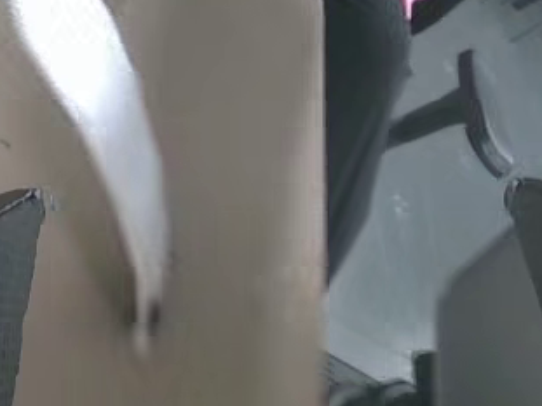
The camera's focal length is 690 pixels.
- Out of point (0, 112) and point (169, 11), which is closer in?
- point (0, 112)
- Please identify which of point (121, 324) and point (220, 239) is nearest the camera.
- point (121, 324)
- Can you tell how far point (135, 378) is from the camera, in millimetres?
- 147 mm
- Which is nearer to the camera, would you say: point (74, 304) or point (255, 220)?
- point (74, 304)
